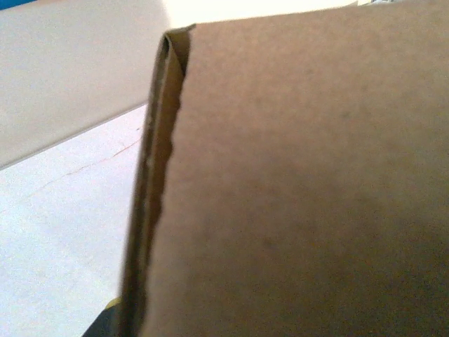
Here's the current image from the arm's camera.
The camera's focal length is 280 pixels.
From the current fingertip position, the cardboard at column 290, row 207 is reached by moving 7 millimeters to the right, 53 millimeters up and 42 millimeters back.
